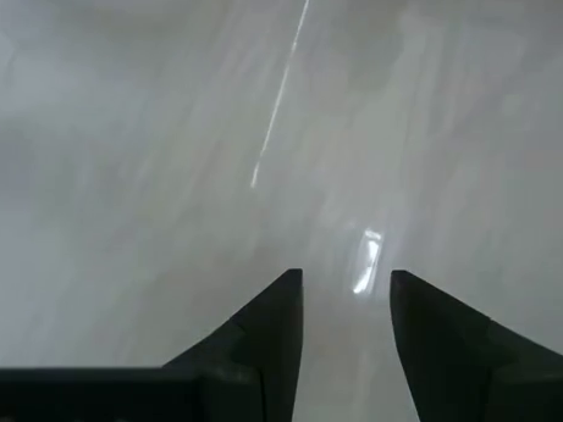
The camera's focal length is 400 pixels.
How far are the point at [406, 300] and the point at [171, 336] from each other, in inches? Reply in plain English.
Answer:
As the crow flies, the point at [406, 300] to the point at [171, 336] is 6.3 in.
Compared with the point at [45, 111], is the point at [406, 300] closer to the camera?
Answer:
yes
How far off is the point at [141, 31] from whoever took this picture, in inches? Reply in plain English.
Answer:
The estimated depth of the point at [141, 31] from the camera is 9.7 in.
How far do you reckon the point at [45, 111] is from the point at [141, 31], in inches? Reply in plain English.
Answer:
Taking depth into account, the point at [45, 111] and the point at [141, 31] are 2.9 in apart.
